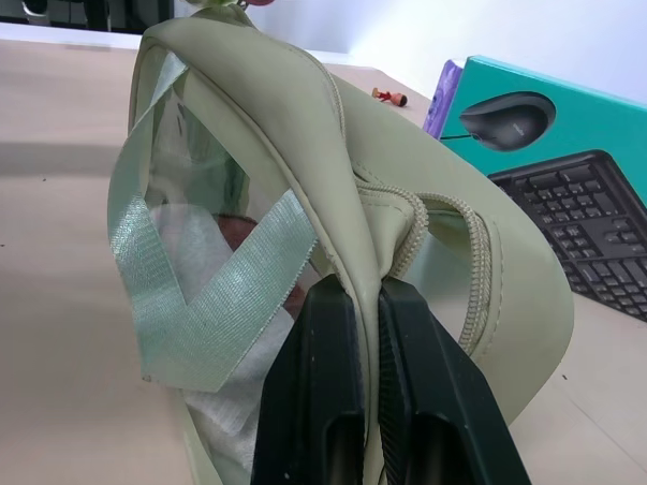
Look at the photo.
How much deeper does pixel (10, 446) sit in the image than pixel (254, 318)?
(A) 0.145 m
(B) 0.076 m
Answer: (B)
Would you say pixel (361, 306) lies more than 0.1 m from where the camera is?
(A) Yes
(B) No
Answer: (B)
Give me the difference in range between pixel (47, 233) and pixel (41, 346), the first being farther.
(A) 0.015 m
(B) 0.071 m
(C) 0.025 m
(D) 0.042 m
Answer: (B)
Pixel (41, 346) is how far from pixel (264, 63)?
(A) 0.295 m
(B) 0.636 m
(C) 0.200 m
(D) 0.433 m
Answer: (C)
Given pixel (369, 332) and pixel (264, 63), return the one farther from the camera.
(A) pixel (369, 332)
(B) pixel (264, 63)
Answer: (B)
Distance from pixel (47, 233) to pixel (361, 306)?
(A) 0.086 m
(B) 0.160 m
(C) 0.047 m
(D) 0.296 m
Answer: (D)
